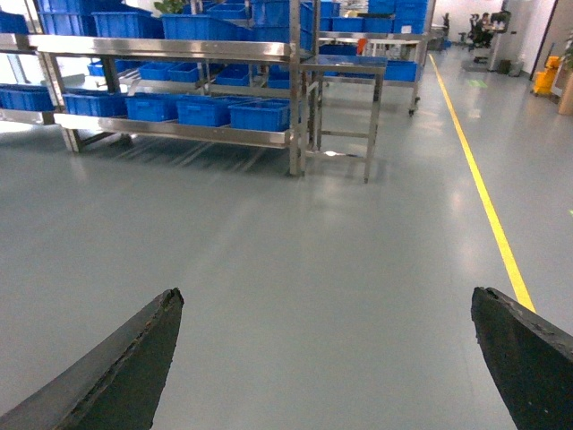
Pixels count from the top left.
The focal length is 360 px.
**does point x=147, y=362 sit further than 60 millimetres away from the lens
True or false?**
true

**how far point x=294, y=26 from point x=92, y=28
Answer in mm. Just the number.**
1476

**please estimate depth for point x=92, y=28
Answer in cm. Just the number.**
251.4

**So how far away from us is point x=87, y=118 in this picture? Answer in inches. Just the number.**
105.5

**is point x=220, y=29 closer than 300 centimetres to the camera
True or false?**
true

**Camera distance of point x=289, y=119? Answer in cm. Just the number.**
258.1

